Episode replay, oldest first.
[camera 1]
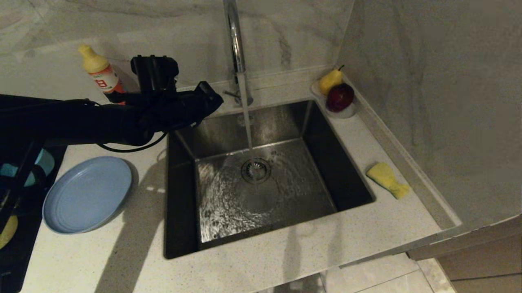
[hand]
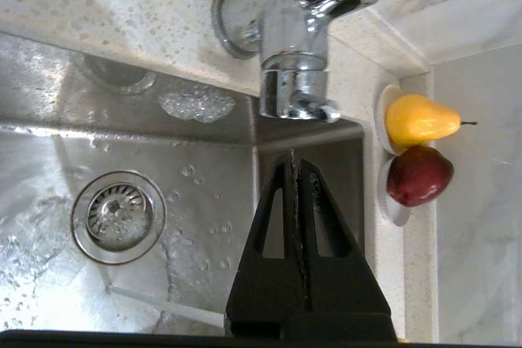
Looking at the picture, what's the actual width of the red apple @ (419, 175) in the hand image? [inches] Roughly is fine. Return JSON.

{"answer_in": 3}

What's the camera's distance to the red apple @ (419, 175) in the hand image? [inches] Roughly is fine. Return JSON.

{"answer_in": 17}

